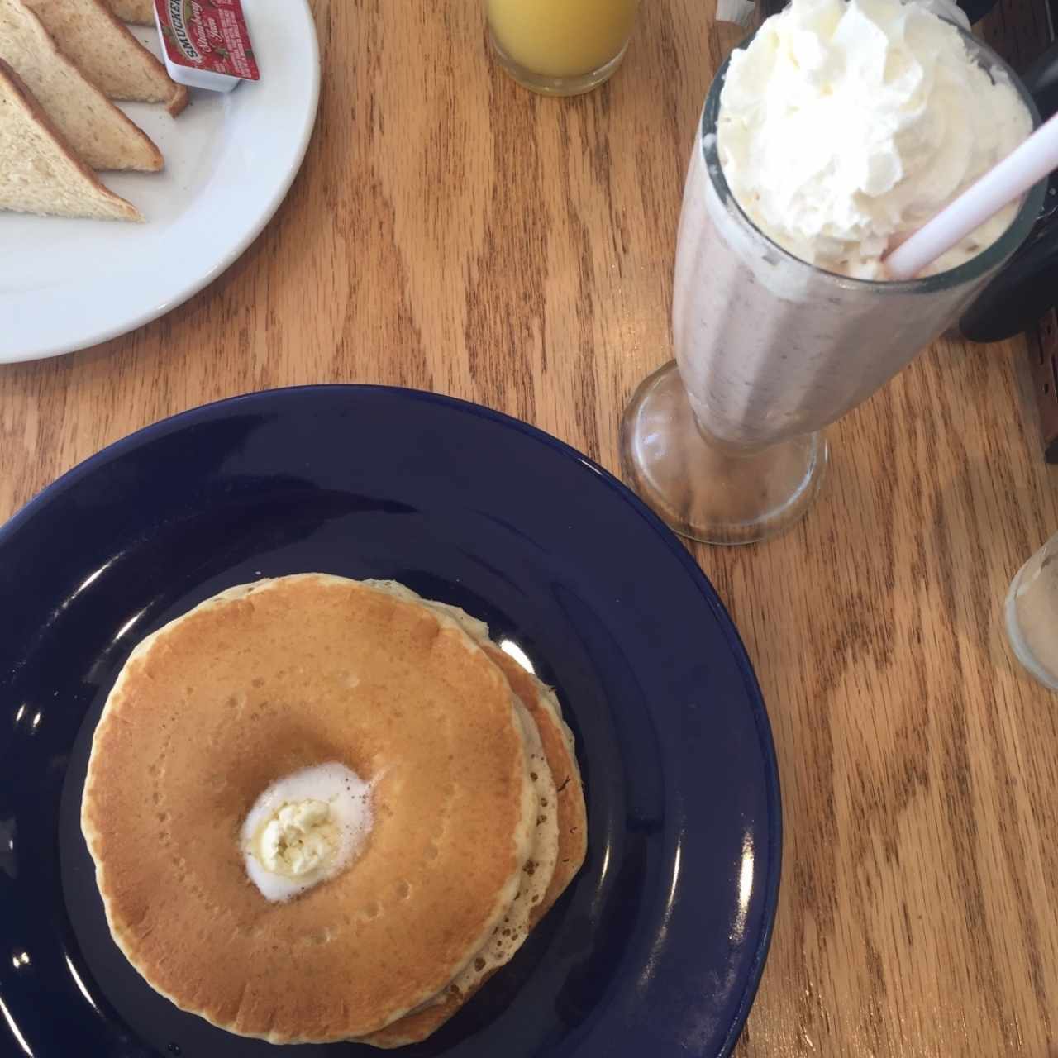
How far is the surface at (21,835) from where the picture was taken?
0.460 meters
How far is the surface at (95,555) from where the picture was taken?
0.482 meters
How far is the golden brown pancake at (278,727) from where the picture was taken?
0.441 meters
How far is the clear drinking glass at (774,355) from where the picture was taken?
0.416 meters
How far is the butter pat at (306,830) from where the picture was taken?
0.434 meters
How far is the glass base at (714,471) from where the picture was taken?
0.537 meters
